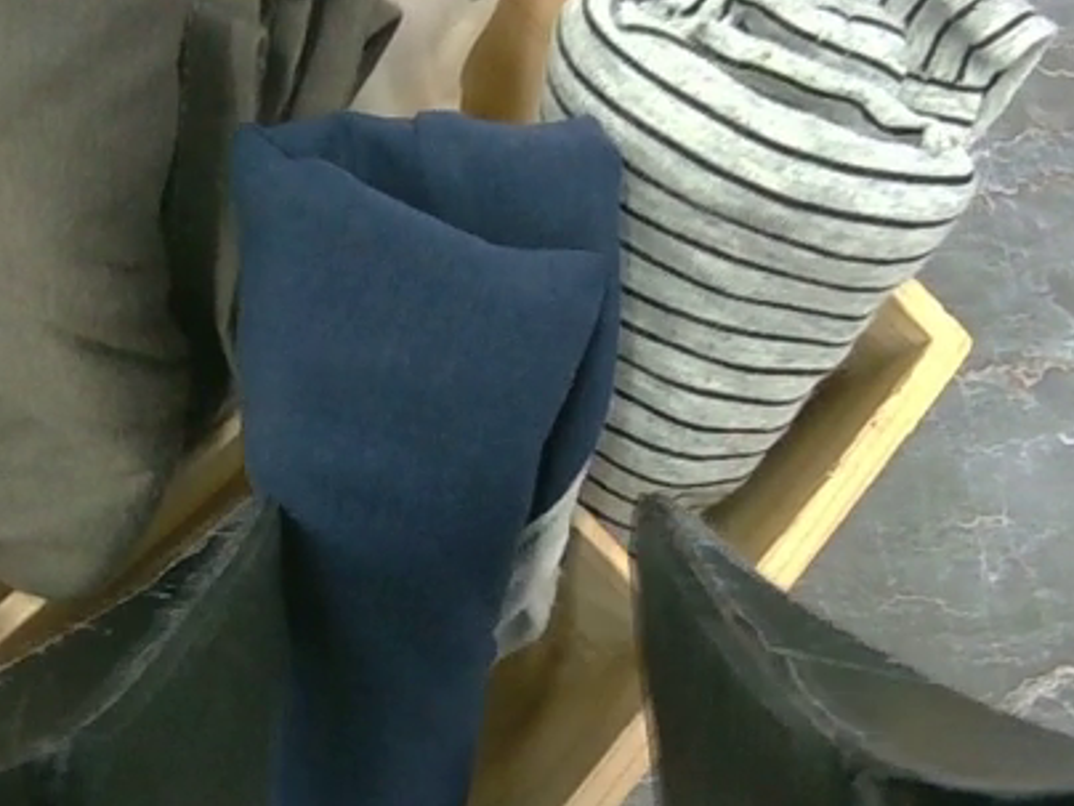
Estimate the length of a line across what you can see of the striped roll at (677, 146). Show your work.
True size ~ 6.1 cm
Endpoints: (553, 44), (875, 310)
Apparent size = sqrt((875 - 553)**2 + (310 - 44)**2) = 418 px
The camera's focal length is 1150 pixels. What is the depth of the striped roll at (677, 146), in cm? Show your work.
Distance = focal length * true size / apparent size = 1150 * 6.1 / 418 = 16.8 cm
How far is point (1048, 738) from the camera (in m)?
0.07
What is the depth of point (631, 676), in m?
0.18
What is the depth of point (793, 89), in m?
0.16
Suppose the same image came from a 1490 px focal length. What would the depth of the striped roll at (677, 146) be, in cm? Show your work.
Distance = focal length * true size / apparent size = 1490 * 6.1 / 418 = 21.7 cm
